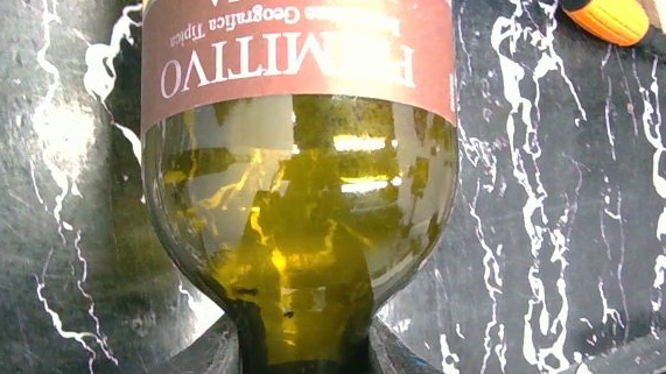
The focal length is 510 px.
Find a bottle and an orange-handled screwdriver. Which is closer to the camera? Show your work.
Bottle: pixel (301, 136), depth ≈ 9.0 cm
Orange-handled screwdriver: pixel (600, 6), depth ≈ 28.3 cm
Compare the depths: 9.0 < 28.3
Closer to the camera: bottle
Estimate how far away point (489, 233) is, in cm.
28.7
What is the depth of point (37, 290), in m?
0.186
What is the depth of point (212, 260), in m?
0.099
